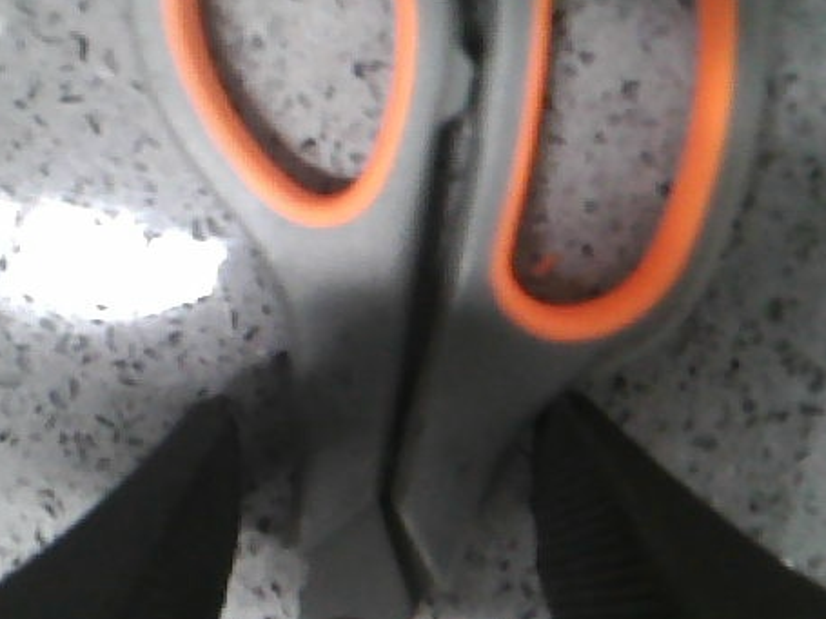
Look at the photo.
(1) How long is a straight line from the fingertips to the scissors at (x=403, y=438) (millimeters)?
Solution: 3
